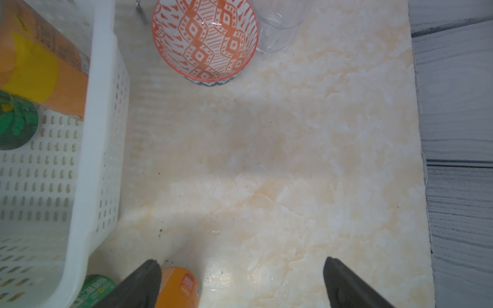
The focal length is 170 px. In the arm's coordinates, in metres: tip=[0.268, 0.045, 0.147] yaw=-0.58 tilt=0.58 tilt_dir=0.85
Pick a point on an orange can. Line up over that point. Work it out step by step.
Orange can: at (180, 288)
Spot straight below the gripper: (235, 214)
Offset right in the picture ≈ -0.058 m
Offset up in the picture ≈ -0.063 m
Picture right, in the arm's axes = (cos(yaw), sin(yaw)) = (cos(-0.58), sin(-0.58)) = (0.836, -0.548)
Picture up, in the arm's axes = (-sin(yaw), cos(yaw)) = (0.548, 0.836)
Move = offset right × picture right + offset up × picture up = -0.058 × (0.836, -0.548) + (-0.063) × (0.548, 0.836) = (-0.083, -0.021) m
Target = tip + move = (0.268, 0.045) + (-0.083, -0.021) = (0.185, 0.024) m
Distance to move = √((-0.083)² + (-0.021)²) = 0.086 m
Lined up before moving (within 0.02 m)? 0.086 ≥ 0.02, so no
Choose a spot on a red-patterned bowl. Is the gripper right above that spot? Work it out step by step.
Red-patterned bowl: at (204, 32)
Spot straight below the gripper: (235, 214)
Offset right in the picture ≈ -0.045 m
Offset up in the picture ≈ 0.225 m
Picture right, in the arm's axes = (cos(yaw), sin(yaw)) = (cos(-0.58), sin(-0.58)) = (0.836, -0.548)
Picture up, in the arm's axes = (-sin(yaw), cos(yaw)) = (0.548, 0.836)
Move = offset right × picture right + offset up × picture up = -0.045 × (0.836, -0.548) + 0.225 × (0.548, 0.836) = (0.086, 0.213) m
Target = tip + move = (0.268, 0.045) + (0.086, 0.213) = (0.354, 0.258) m
Distance to move = √(0.086² + 0.213²) = 0.230 m
Lined up (within 0.02 m)? 0.230 ≥ 0.02, so no
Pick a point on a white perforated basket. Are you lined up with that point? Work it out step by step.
White perforated basket: at (60, 175)
Spot straight below the gripper: (235, 214)
Offset right in the picture ≈ -0.215 m
Offset up in the picture ≈ 0.047 m
Picture right, in the arm's axes = (cos(yaw), sin(yaw)) = (cos(-0.58), sin(-0.58)) = (0.836, -0.548)
Picture up, in the arm's axes = (-sin(yaw), cos(yaw)) = (0.548, 0.836)
Move = offset right × picture right + offset up × picture up = -0.215 × (0.836, -0.548) + 0.047 × (0.548, 0.836) = (-0.154, 0.157) m
Target = tip + move = (0.268, 0.045) + (-0.154, 0.157) = (0.114, 0.202) m
Distance to move = √((-0.154)² + 0.157²) = 0.220 m
Lined up (within 0.02 m)? 0.220 ≥ 0.02, so no
